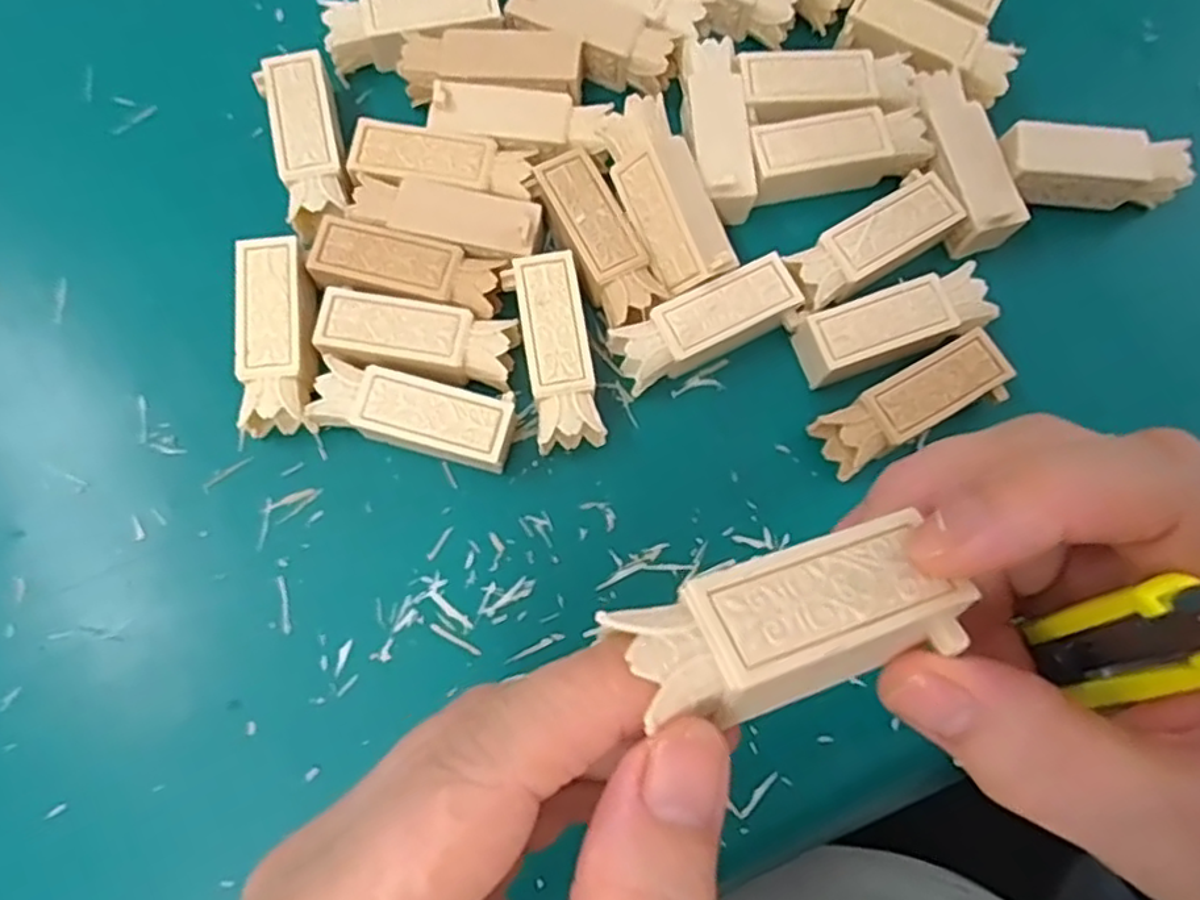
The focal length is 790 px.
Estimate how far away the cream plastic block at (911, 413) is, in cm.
25.6
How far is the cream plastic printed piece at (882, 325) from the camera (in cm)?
26.2
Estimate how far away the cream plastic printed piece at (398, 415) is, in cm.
24.9
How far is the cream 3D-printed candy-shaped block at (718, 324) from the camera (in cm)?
26.0
